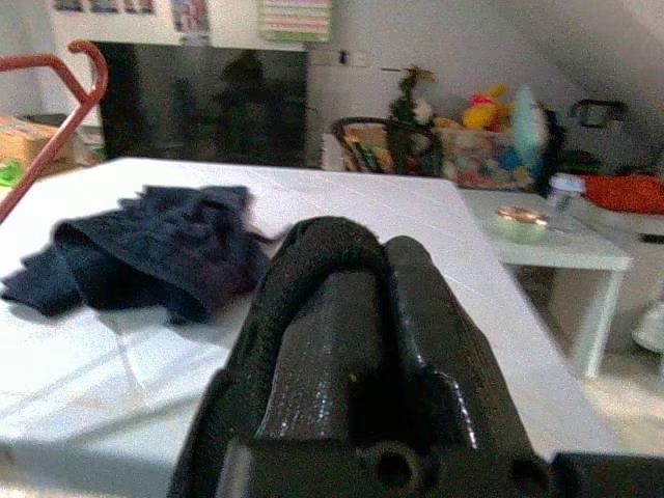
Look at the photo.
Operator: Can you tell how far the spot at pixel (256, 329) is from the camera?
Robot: About 7.5 cm
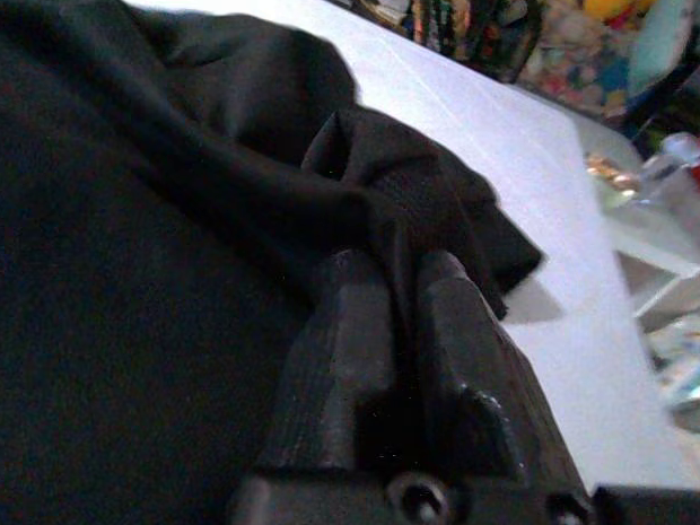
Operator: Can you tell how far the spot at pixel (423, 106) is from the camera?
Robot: About 49.0 cm
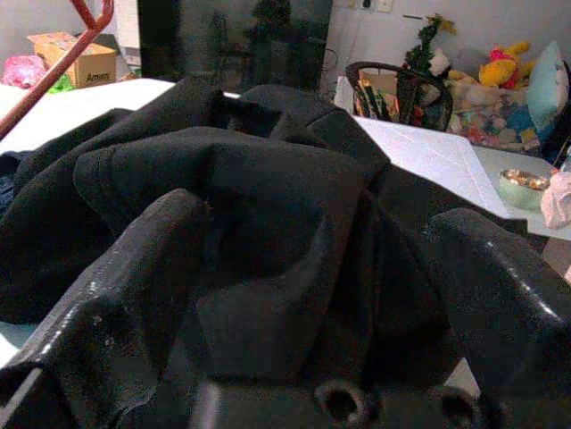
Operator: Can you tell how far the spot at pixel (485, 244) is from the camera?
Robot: About 7.8 cm
